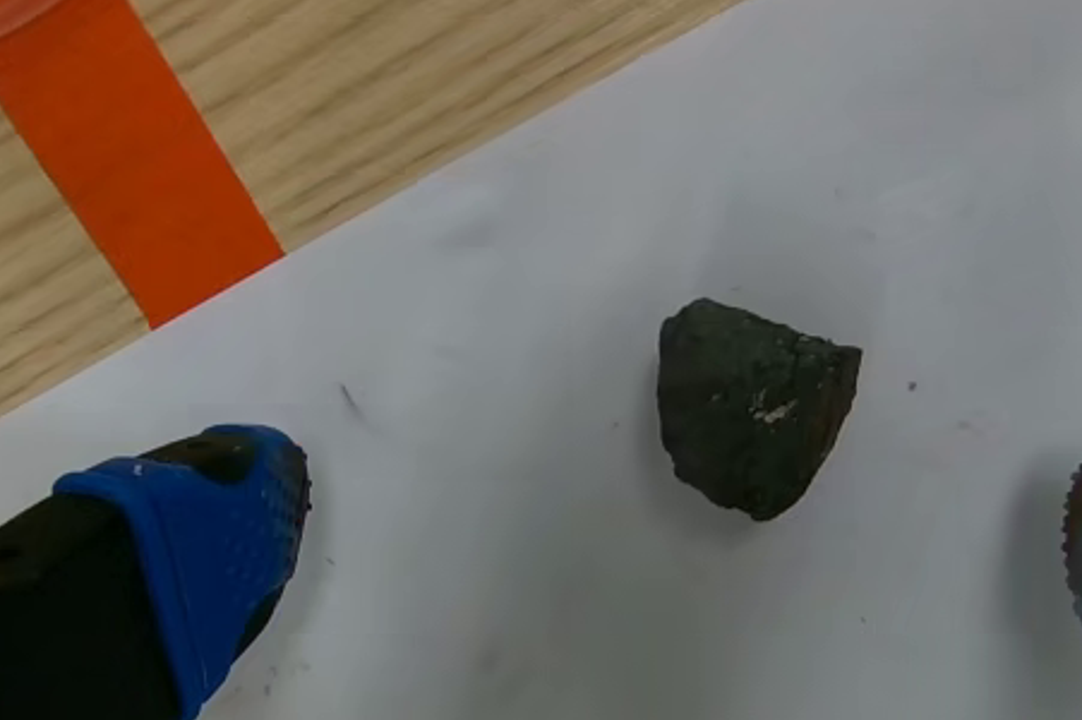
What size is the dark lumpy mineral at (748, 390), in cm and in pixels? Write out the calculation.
Actual span ≈ 2.2 cm
Opposite edges: (712, 500), (771, 322)
Span in pixels = sqrt((771 - 712)^2 + (500 - 322)^2) = 188 px
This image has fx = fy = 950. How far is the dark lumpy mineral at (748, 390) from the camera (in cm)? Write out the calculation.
Distance from the camera = focal length * actual span / span in pixels = 950 * 2.2 / 188 = 11.1 cm
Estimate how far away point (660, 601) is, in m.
0.13
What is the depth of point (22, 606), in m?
0.07
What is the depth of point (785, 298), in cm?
11.9
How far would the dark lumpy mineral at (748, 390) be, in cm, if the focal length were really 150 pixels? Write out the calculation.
Distance from the camera = focal length * actual span / span in pixels = 150 * 2.2 / 188 = 1.8 cm
